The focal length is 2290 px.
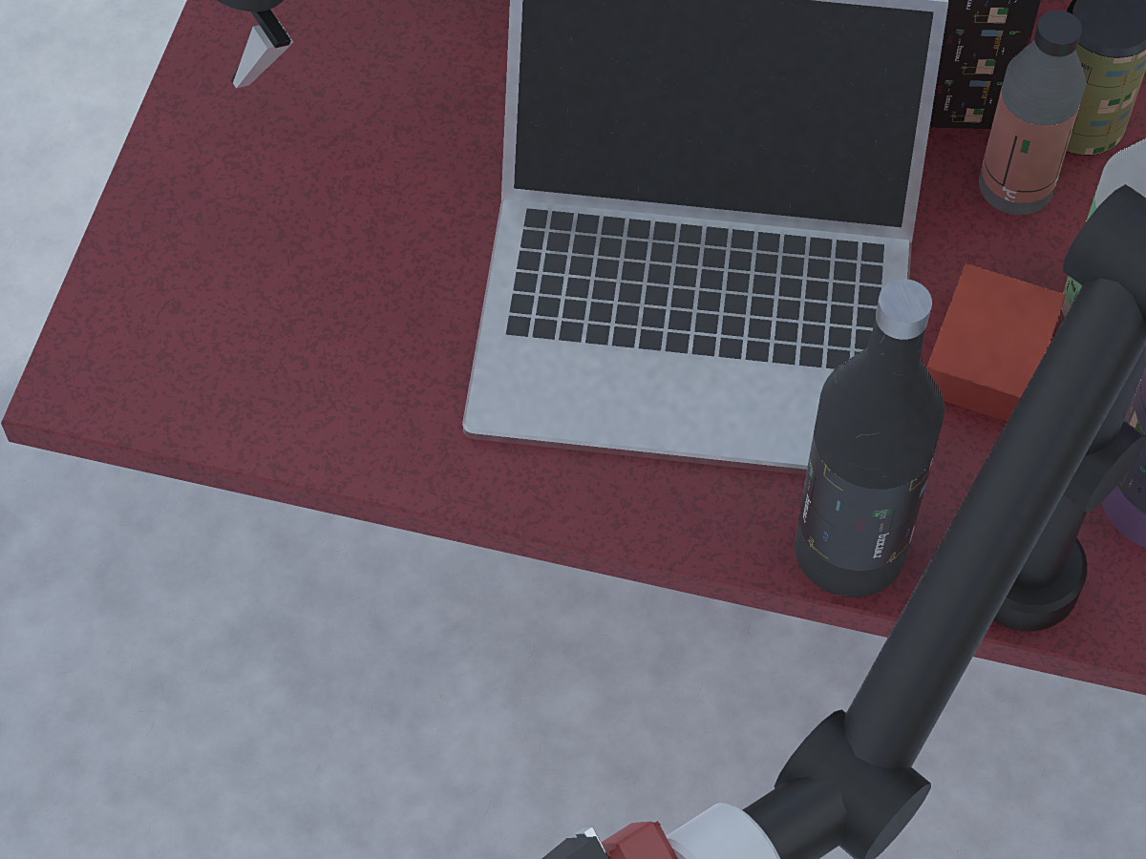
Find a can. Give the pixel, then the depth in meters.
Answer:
(1108, 71), 1.633 meters

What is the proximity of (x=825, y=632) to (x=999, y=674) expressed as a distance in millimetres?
190

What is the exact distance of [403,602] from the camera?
98.05 inches

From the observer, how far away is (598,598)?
8.177 ft

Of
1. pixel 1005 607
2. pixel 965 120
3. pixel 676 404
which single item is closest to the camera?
pixel 1005 607

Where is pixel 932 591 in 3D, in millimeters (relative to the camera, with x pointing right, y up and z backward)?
(191, -86, -1216)

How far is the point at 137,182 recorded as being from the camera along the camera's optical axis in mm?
1711

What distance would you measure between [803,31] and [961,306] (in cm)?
22.3

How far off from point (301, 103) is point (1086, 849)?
3.825 ft

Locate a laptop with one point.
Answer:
[697,219]

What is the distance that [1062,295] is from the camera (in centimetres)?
161.5

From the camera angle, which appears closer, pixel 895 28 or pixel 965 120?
pixel 895 28

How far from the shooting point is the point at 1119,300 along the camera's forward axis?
3.930 feet

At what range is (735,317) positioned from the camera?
1.634m

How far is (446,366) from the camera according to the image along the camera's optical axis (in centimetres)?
162.8

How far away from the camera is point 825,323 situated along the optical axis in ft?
5.355

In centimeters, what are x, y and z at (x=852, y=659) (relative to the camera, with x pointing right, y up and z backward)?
(30.0, -24.8, -245.5)

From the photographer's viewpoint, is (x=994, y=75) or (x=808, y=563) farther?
(x=994, y=75)

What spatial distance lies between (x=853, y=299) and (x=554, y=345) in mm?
218
